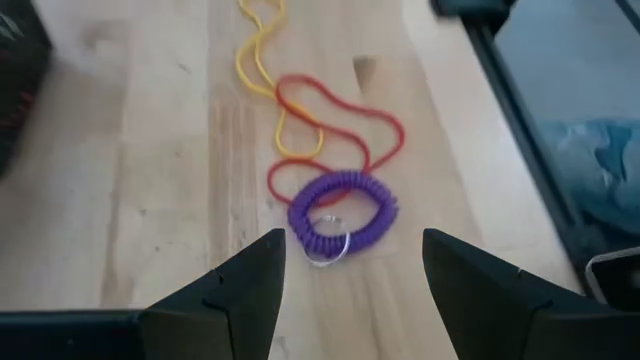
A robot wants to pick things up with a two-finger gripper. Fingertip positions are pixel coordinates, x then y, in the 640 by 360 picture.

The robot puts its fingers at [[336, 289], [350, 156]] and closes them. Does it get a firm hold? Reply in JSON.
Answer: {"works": true}

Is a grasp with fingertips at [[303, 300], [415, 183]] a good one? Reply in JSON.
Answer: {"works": false, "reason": "slips"}

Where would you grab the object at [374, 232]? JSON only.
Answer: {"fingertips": [[282, 265], [388, 169]]}

